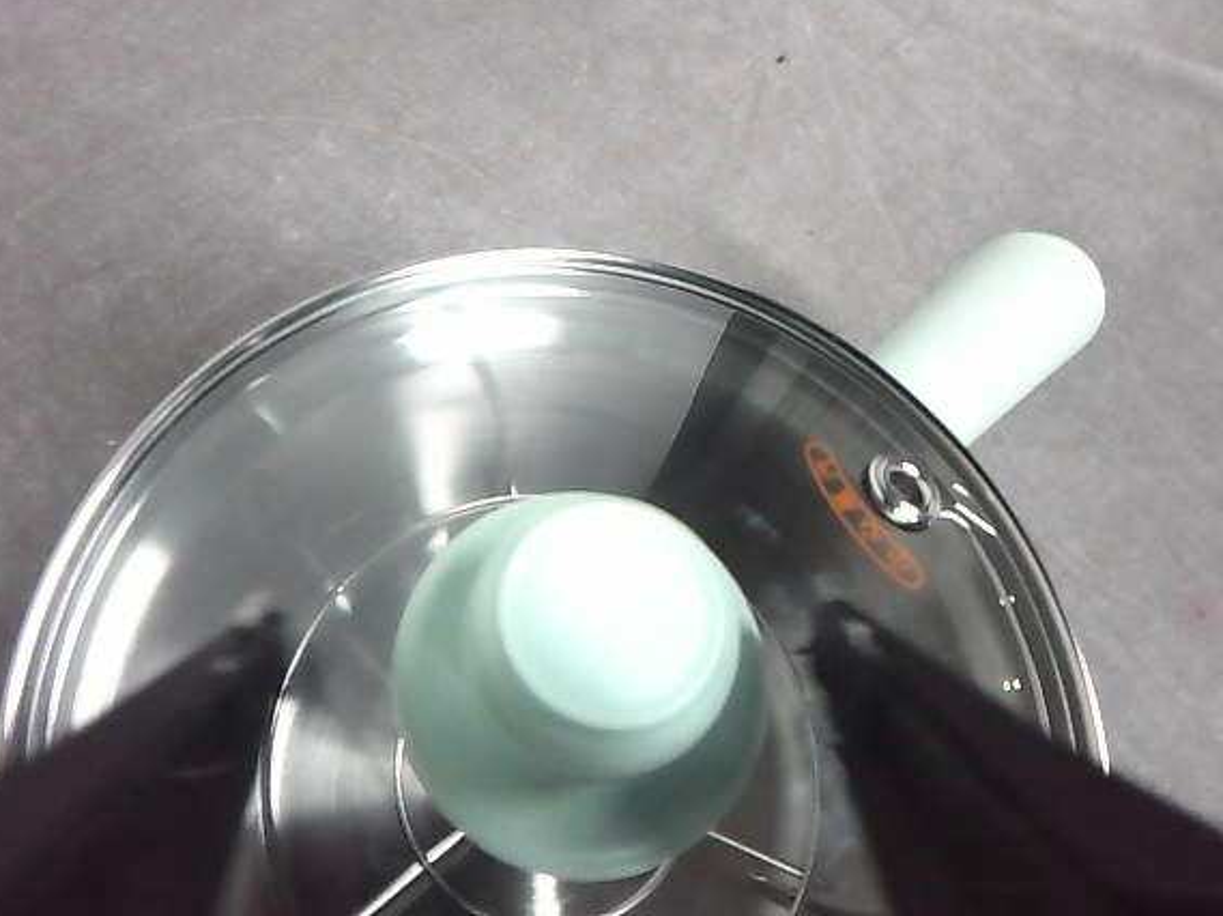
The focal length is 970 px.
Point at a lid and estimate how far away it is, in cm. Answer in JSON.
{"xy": [433, 394], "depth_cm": 17.6}
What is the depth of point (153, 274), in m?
0.340
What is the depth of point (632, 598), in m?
0.109
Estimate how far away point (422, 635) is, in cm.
12.7
